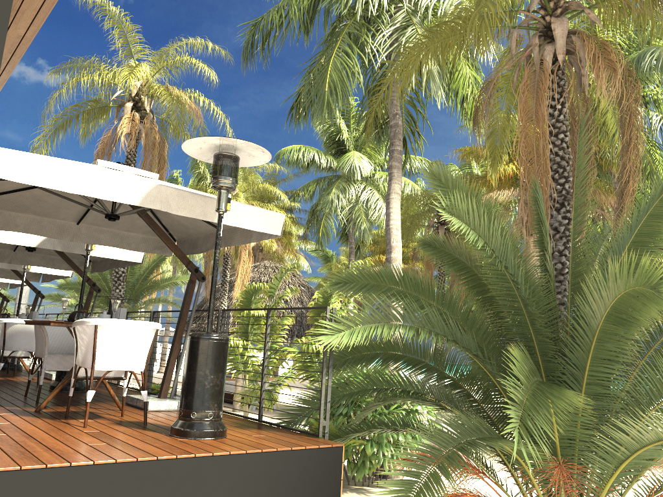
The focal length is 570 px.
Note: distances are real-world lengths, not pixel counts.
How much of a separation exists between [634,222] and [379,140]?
12.2m

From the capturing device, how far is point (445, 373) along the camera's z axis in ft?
19.5

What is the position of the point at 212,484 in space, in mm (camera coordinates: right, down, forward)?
(-722, 1493, 3470)

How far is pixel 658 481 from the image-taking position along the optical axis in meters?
4.56

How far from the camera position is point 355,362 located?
20.9 ft

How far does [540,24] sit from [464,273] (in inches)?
179

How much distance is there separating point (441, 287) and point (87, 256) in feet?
13.9

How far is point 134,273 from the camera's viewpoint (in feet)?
65.4

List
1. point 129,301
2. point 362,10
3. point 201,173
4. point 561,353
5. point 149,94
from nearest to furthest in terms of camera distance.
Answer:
point 561,353 → point 362,10 → point 149,94 → point 129,301 → point 201,173

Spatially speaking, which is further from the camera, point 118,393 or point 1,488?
point 118,393

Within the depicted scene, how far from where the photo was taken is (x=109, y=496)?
3.09 meters

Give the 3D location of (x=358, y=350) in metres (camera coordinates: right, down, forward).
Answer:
(0.30, 1.27, 6.43)

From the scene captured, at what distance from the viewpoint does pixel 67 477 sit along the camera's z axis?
9.75 ft

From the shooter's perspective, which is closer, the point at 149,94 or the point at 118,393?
the point at 118,393

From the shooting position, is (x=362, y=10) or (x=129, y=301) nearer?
(x=362, y=10)

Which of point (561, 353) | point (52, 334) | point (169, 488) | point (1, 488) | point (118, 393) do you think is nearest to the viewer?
point (1, 488)

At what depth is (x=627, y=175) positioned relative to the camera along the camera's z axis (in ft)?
23.8

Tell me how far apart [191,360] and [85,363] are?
90 cm

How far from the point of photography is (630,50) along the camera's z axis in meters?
20.2

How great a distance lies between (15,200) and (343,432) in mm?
4058

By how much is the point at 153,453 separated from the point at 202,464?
0.98 feet

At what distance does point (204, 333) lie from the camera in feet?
13.5

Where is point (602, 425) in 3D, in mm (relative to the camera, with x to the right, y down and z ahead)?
(2404, 1669, 5094)
